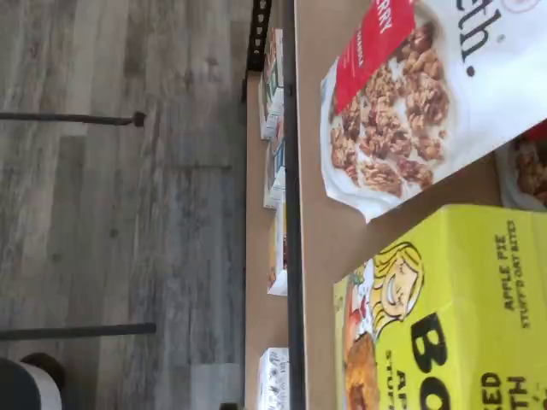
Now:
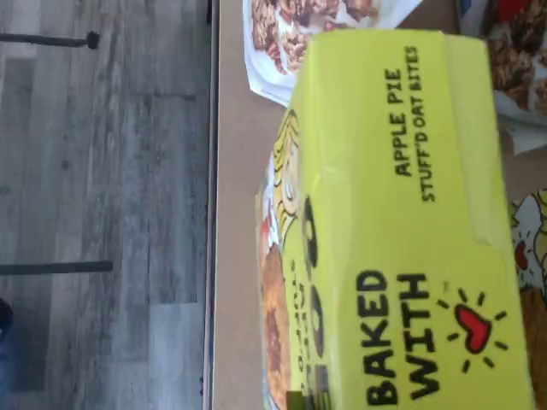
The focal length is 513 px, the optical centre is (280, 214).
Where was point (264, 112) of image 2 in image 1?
[338, 212]
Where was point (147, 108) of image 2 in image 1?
[188, 179]
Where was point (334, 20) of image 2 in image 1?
[407, 158]
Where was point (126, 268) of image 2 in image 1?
[168, 330]
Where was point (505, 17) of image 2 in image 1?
[531, 138]
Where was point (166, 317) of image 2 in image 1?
[206, 377]
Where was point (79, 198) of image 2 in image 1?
[125, 264]
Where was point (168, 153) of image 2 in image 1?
[207, 220]
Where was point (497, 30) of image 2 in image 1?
[524, 146]
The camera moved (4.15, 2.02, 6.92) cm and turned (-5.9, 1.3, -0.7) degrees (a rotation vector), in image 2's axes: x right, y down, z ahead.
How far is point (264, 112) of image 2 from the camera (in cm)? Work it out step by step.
Match in image 1: (338, 212)
Lens distortion: small
Corrected for the turn = (338, 212) rotated by (5.9, -1.3, 0.7) degrees = (327, 160)
Parallax in x = 327 - 264 = 63 px
Pixels from centre = 327 - 280 = 47 px
Depth = (focal length · move right - pixels from centre · move ahead) / parallax = (513 · 4.15 - 47 · 6.92) / 63 = (2128.95 - 325.24) / 63 = 1803.71 / 63 = 28.6 cm
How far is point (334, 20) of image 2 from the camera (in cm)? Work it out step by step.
Match in image 1: (407, 158)
Lens distortion: small
Corrected for the turn = (407, 158) rotated by (5.9, -1.3, 0.7) degrees = (398, 106)
Parallax in y = 106 - 20 = 86 px
Pixels from centre = 106 - 214 = -108 px
Depth = (focal length · move down - pixels from centre · move ahead) / parallax = (513 · 2.02 - (-108) · 6.92) / 86 = (1036.26 - (-747.36)) / 86 = 1783.62 / 86 = 20.7 cm
